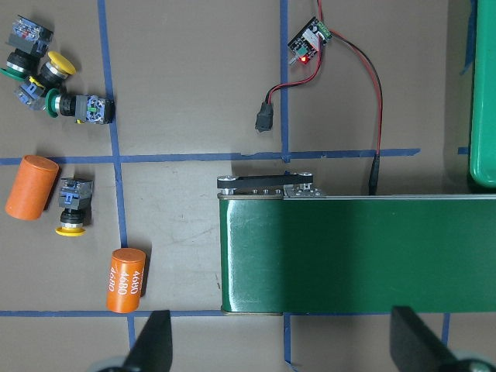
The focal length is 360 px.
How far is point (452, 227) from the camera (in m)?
0.44
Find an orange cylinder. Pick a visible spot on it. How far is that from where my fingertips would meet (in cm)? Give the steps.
Where the fingertips would meet: at (278, 316), depth ≈ 16.0 cm
Orange cylinder: at (36, 173), depth ≈ 48.1 cm
Forward = object depth - fingertip depth = 48.1 - 16.0 = 32.1 cm
Right of the fingertips ≈ -29.8 cm
Down from the fingertips ≈ -7.6 cm
Total distance = √(forward² + right² + down²) = √(32.1² + (-29.8)² + (-7.6)²) = 44.5 cm
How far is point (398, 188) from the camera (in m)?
0.51
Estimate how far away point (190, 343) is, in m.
0.56
